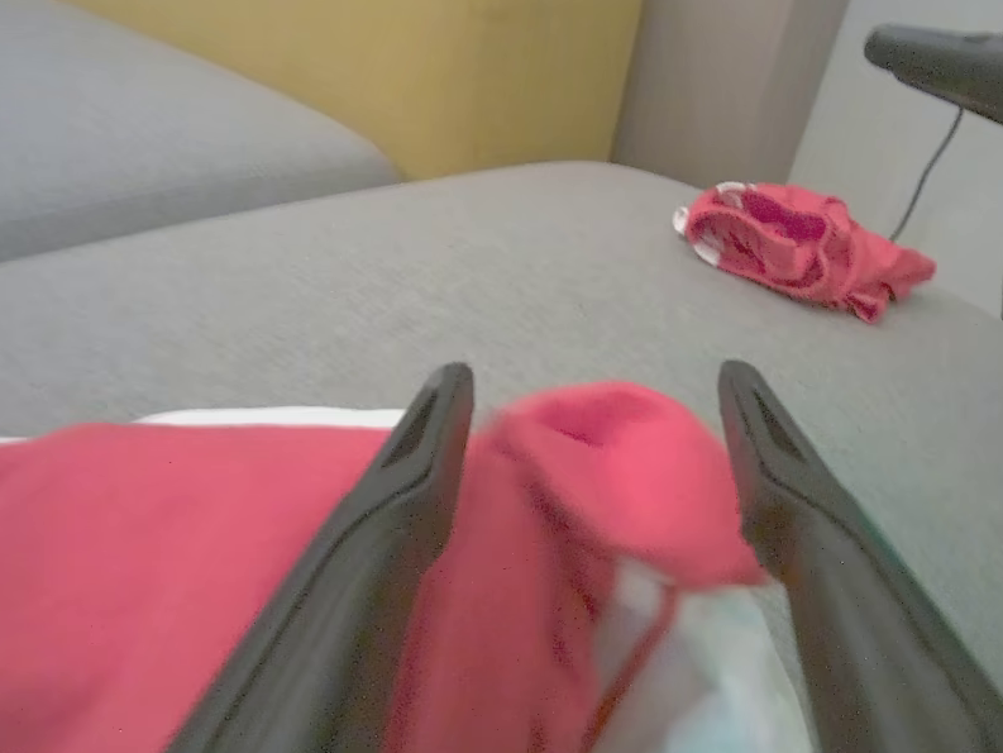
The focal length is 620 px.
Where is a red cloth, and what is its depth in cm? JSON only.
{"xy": [775, 233], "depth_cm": 40.4}
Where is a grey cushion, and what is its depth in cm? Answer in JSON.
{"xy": [5, 132], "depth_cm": 46.8}
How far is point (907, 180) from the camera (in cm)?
89.4
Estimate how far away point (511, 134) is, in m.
0.693
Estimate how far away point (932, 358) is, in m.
0.376
